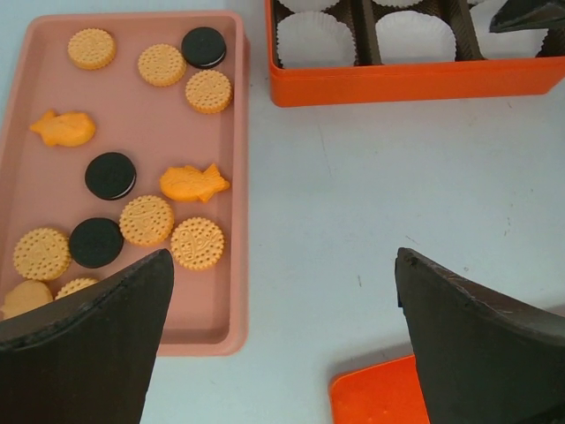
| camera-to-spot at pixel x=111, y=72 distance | 402 mm |
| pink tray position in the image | x=238, y=132 |
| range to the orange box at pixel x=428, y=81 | 380 mm |
